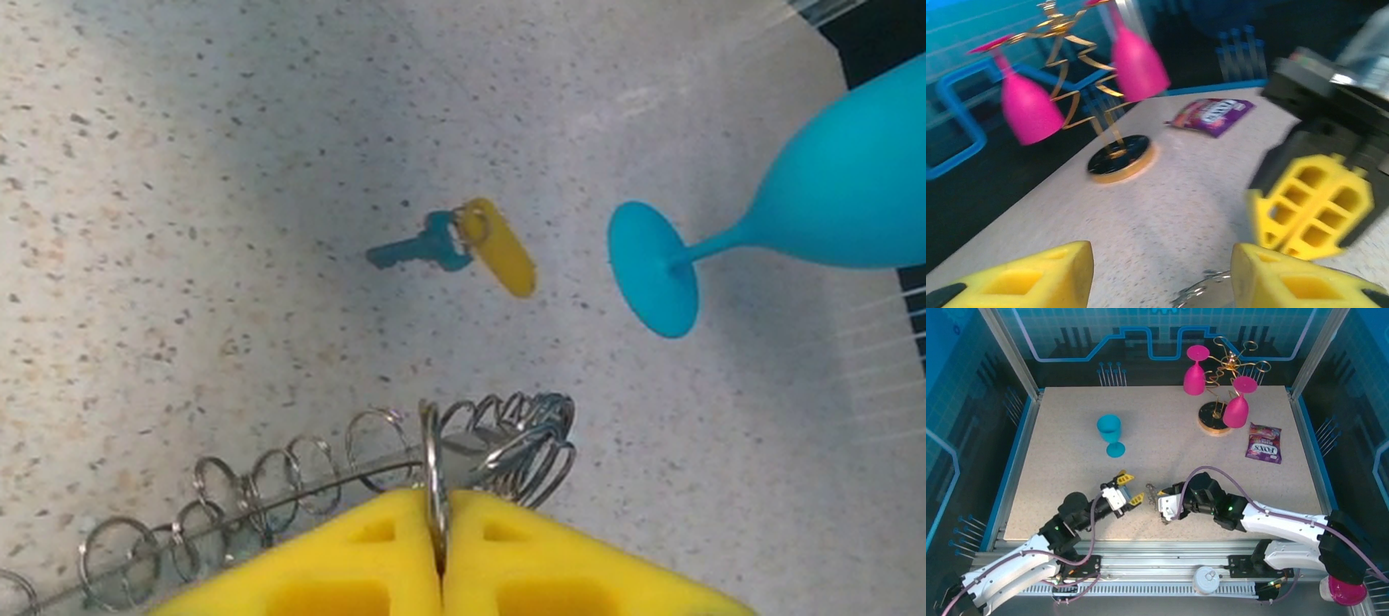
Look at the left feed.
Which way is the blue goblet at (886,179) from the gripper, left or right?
right
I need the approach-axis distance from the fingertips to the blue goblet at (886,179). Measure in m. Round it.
0.21 meters
